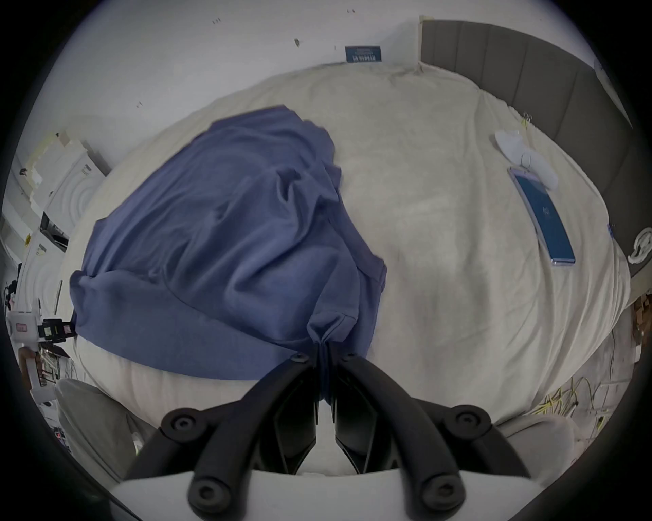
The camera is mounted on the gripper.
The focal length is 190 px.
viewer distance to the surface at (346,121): 10 in
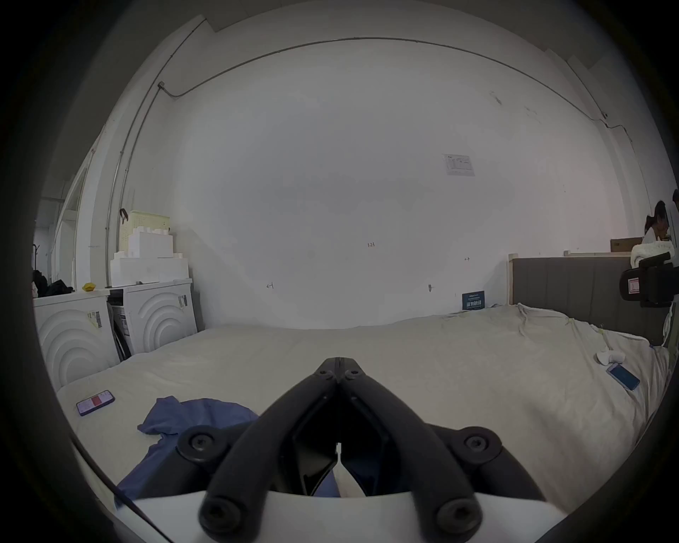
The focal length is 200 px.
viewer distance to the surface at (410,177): 44 in
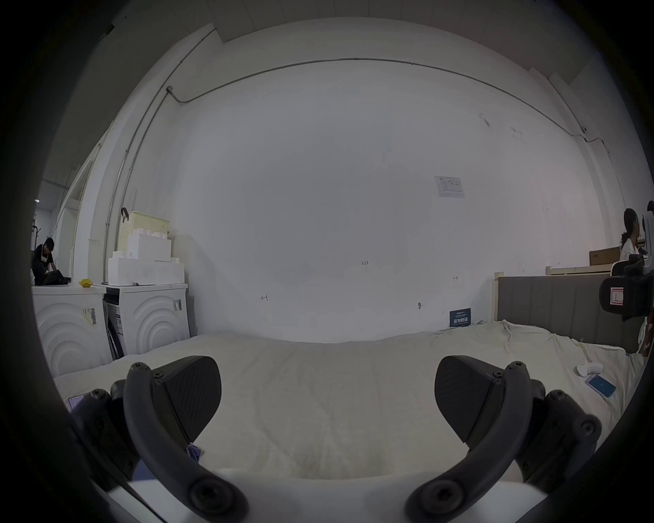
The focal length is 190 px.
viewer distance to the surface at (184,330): 42 in
